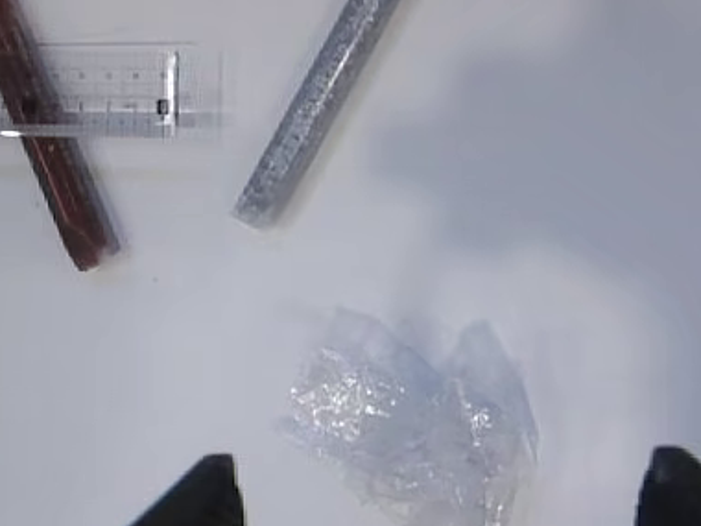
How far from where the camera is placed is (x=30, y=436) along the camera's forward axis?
1.131 feet

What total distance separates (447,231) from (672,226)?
7.3 centimetres

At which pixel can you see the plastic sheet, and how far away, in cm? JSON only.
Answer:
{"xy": [419, 425], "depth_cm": 30.2}

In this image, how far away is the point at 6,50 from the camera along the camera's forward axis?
337mm

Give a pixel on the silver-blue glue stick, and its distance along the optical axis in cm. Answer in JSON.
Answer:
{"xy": [342, 50], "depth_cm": 30.1}

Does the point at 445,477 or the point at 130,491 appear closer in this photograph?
the point at 445,477

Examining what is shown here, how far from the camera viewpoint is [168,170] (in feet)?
1.08

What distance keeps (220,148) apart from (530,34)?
113 mm

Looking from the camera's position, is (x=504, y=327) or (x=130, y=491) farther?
(x=130, y=491)

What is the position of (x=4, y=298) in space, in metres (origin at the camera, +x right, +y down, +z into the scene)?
(-0.125, 0.013, 0.347)

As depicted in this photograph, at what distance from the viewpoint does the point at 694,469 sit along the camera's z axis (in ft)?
0.35

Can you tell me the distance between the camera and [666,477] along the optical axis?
10.4 centimetres

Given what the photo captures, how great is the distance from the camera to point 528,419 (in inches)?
11.50

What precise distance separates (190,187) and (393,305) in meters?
0.08

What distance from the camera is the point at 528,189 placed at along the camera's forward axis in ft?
0.96

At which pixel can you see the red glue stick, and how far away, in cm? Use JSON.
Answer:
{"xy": [32, 91], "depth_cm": 33.5}

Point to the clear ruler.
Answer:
(109,87)

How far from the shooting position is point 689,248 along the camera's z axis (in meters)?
0.28

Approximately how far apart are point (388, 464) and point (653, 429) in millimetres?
89

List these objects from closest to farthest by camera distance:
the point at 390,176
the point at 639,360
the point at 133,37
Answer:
the point at 639,360
the point at 390,176
the point at 133,37

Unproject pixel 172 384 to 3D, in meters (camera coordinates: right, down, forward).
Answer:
(-0.063, 0.043, 0.329)
